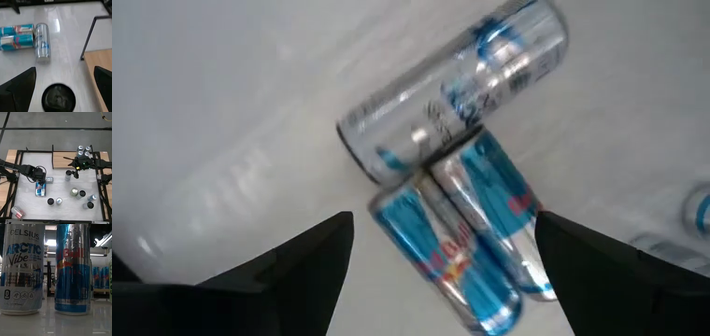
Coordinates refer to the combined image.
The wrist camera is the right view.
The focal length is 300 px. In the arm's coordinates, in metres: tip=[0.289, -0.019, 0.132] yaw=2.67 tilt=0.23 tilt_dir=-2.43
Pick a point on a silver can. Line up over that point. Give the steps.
Silver can: pixel (453, 93)
Going straight down, the gripper lands at: (418, 183)
Offset right in the picture ≈ 0.021 m
Offset up in the picture ≈ 0.055 m
Picture right, in the arm's axes = (cos(yaw), sin(yaw)) = (cos(2.67), sin(2.67)) = (-0.891, 0.454)
Picture up, in the arm's axes = (-sin(yaw), cos(yaw)) = (-0.454, -0.891)
Move = offset right * picture right + offset up * picture up = 0.021 * (-0.891, 0.454) + 0.055 * (-0.454, -0.891) = (-0.044, -0.039) m
Target = tip + move = (0.289, -0.019) + (-0.044, -0.039) = (0.245, -0.058) m
Distance to move = sqrt((-0.044)^2 + (-0.039)^2) = 0.059 m
Lined up already (within 0.02 m)? 0.059 >= 0.02, so no
